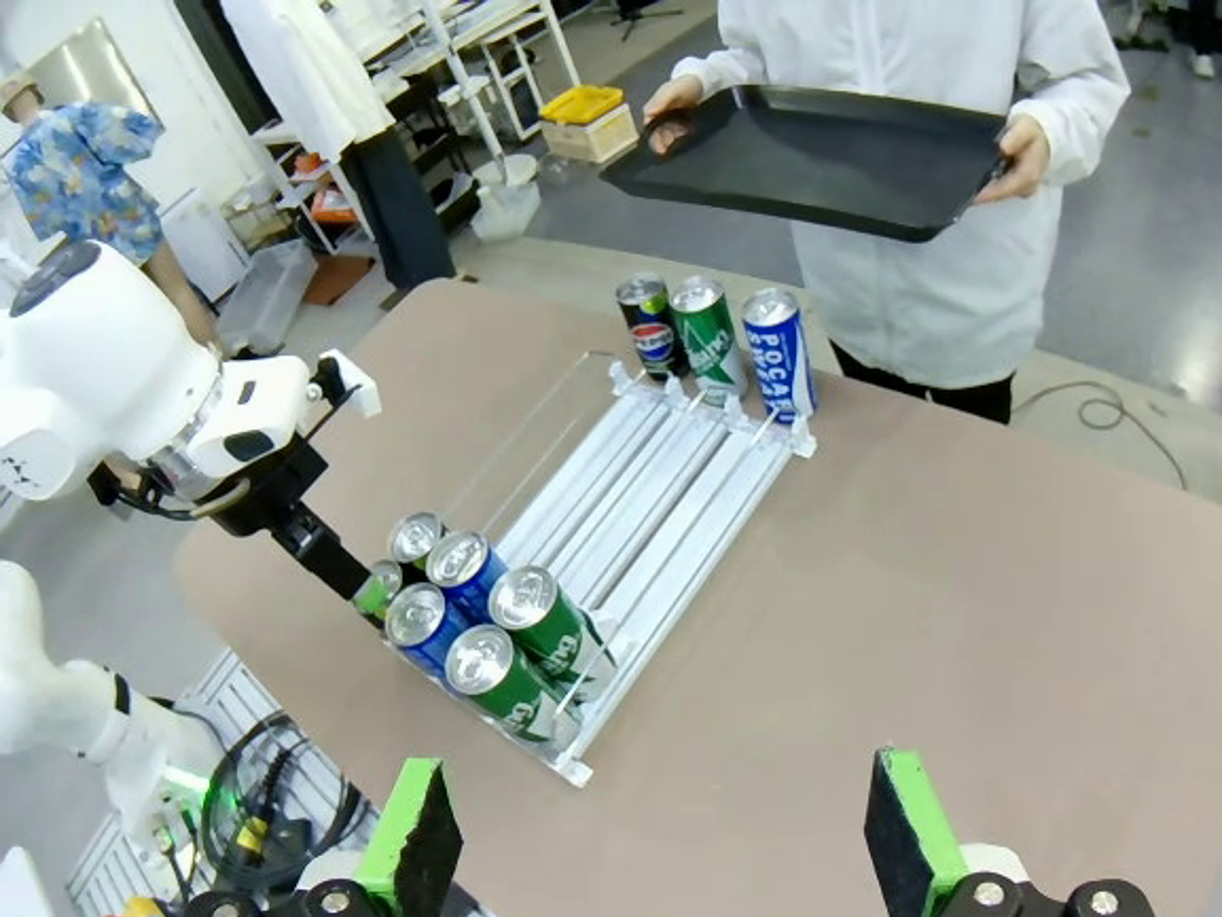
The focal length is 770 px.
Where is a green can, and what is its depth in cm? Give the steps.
Pixel: (530, 604)
Endpoints: (530, 656), (579, 609)
Apparent size = sqrt((579 - 530)^2 + (656 - 609)^2) = 68 px
Actual size: about 5.0 cm
Depth = focal length * actual size / apparent size = 770 * 5.0 / 68 = 56.6 cm
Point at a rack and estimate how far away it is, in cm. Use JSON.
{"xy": [623, 492], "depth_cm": 73.9}
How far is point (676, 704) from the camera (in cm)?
60.4
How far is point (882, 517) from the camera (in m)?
0.651
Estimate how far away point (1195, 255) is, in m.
1.927
